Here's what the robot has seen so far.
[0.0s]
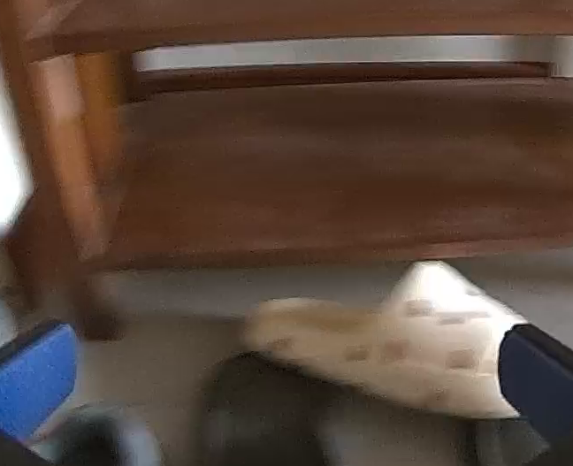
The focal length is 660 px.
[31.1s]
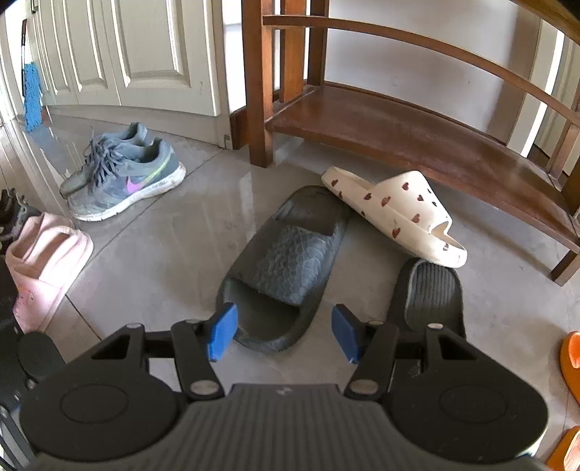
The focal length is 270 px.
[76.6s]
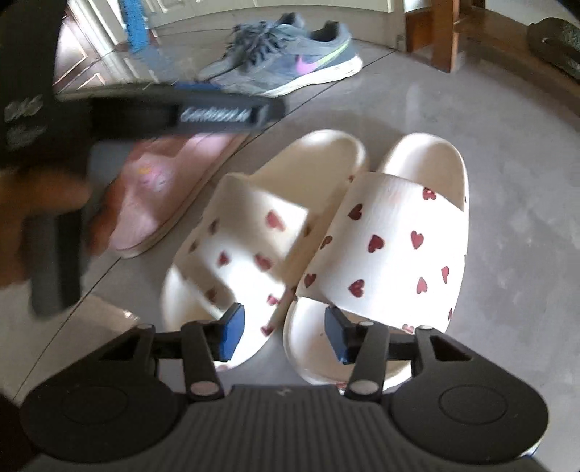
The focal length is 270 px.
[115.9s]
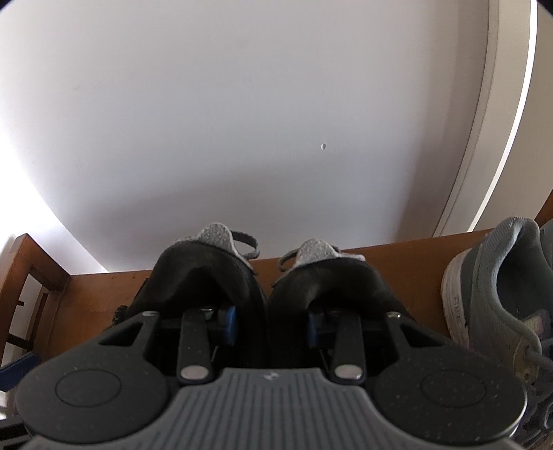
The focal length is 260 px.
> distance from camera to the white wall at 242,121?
8.7 inches.
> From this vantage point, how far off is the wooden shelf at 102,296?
9.9 inches.
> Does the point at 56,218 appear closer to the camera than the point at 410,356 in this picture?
No.
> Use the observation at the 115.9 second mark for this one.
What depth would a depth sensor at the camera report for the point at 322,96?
7.9 inches.
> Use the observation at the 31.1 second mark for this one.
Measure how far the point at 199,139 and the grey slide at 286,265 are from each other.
17.1 inches.
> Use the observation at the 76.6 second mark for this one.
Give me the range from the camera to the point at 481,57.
12.2 inches.
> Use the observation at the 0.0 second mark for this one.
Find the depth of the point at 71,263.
19.2 inches.
